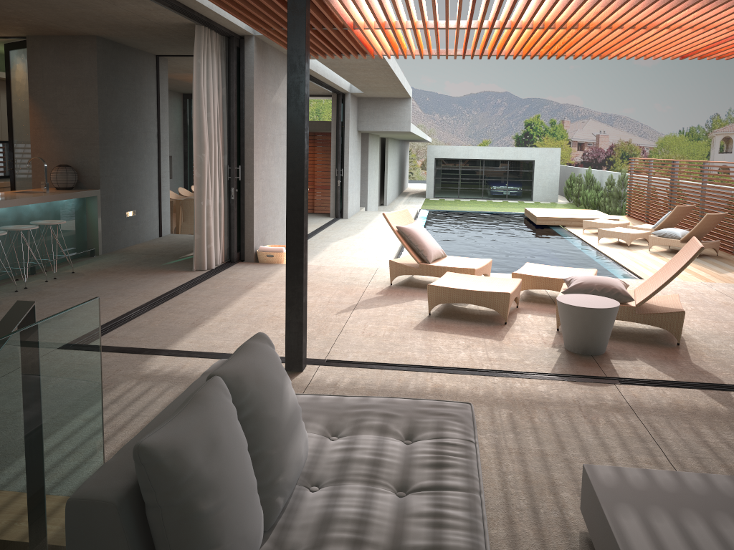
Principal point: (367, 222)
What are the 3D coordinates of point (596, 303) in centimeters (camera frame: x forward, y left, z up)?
(491, -178, -63)

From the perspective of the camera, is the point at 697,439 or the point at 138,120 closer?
the point at 697,439

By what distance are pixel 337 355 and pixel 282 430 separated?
9.06 ft

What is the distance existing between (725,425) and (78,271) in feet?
22.2

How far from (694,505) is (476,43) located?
5.83 meters

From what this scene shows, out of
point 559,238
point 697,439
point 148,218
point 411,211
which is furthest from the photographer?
point 411,211

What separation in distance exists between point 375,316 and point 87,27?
5223mm

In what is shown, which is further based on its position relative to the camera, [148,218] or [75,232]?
[148,218]

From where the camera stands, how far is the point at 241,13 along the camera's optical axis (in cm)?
589

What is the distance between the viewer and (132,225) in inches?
376

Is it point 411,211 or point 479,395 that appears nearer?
point 479,395

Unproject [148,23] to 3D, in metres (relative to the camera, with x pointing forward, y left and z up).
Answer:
(7.50, 2.59, 2.35)

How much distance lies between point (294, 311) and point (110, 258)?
513 centimetres

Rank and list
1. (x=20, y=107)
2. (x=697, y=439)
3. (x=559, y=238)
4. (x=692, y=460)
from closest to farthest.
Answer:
(x=692, y=460) → (x=697, y=439) → (x=20, y=107) → (x=559, y=238)

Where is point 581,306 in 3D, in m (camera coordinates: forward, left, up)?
(4.79, -1.62, -0.64)

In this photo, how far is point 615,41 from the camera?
23.4 ft

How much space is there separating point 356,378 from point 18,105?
7.48 m

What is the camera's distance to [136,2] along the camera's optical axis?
6.40 metres

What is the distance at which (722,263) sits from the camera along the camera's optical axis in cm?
1093

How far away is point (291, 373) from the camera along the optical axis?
4302 mm

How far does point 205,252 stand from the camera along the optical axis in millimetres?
7759

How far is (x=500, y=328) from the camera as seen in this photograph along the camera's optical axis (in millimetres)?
5577

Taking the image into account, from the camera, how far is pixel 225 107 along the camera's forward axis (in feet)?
27.0
